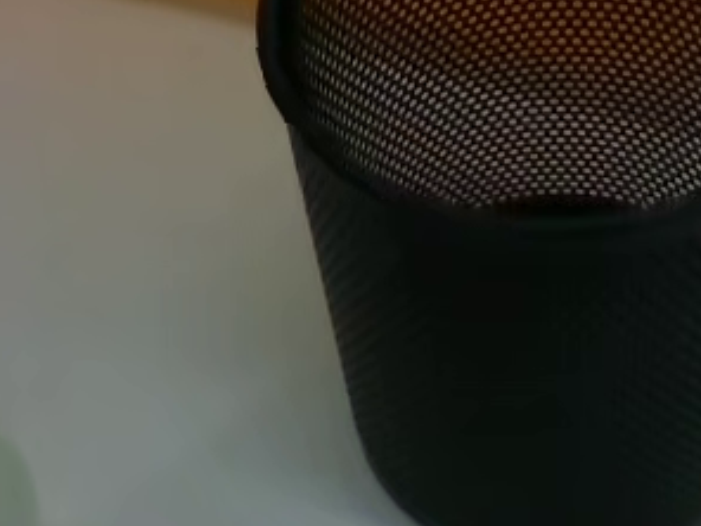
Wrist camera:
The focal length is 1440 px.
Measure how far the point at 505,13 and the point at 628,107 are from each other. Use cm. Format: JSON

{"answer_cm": 3.2}

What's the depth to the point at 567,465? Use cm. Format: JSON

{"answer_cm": 22.9}

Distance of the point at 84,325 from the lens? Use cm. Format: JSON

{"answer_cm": 30.4}

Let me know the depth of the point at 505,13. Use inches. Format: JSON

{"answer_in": 9.8}

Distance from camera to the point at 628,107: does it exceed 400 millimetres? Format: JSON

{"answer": false}

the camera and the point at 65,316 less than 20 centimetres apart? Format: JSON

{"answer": false}

